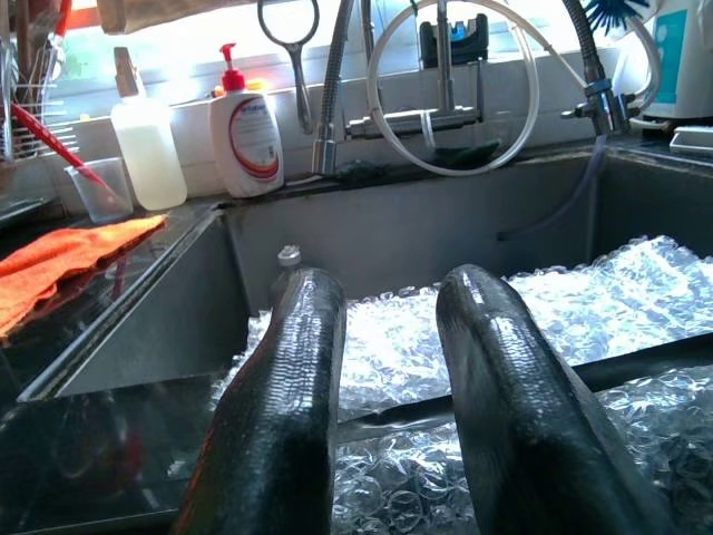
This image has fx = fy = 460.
Which is farther away in this picture, the surface at x=656, y=36 or the surface at x=154, y=261?
Options: the surface at x=154, y=261 | the surface at x=656, y=36
the surface at x=656, y=36
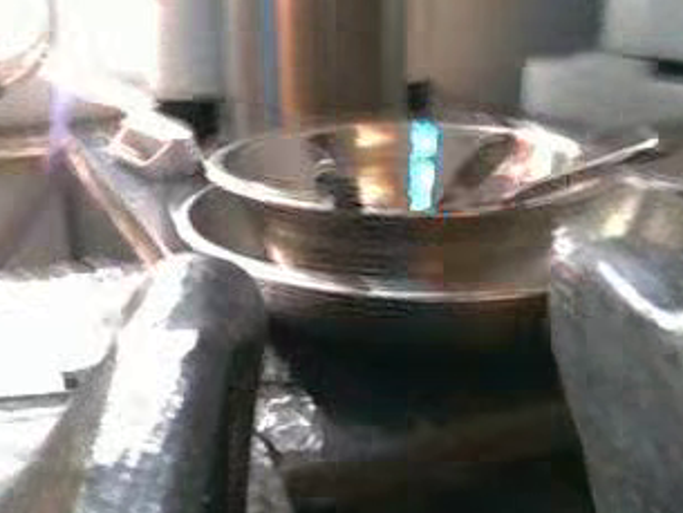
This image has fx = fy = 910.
Which is farther away in this picture, the surface at x=489, y=256 or the surface at x=113, y=393?
Options: the surface at x=489, y=256 | the surface at x=113, y=393
the surface at x=489, y=256
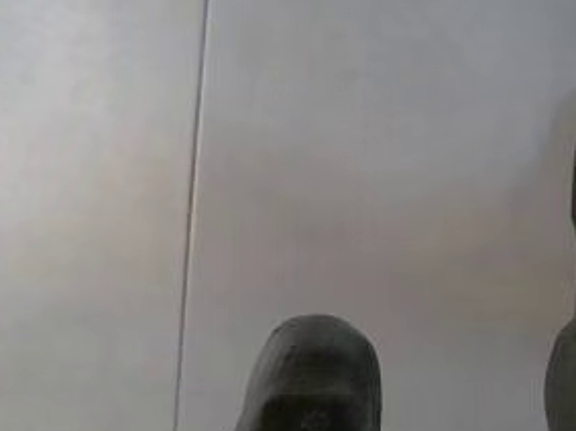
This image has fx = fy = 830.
Which is farther away in this picture, the surface at x=428, y=108 or the surface at x=566, y=393?
Options: the surface at x=428, y=108 | the surface at x=566, y=393
the surface at x=428, y=108
